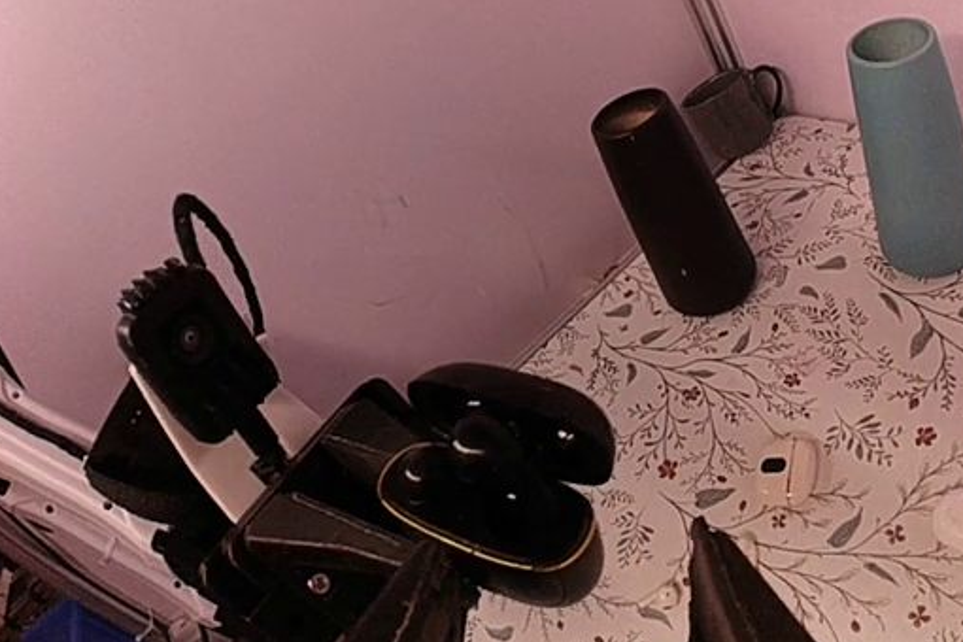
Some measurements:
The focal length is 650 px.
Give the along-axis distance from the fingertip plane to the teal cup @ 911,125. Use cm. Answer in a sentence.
The approach depth from the fingertips to the teal cup @ 911,125 is about 34.7 centimetres.
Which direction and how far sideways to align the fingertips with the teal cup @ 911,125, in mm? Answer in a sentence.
To line the gripper up with the teal cup @ 911,125, it needs to move 252 millimetres right.
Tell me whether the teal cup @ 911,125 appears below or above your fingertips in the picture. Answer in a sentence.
The teal cup @ 911,125 appears above the fingertips in the picture.
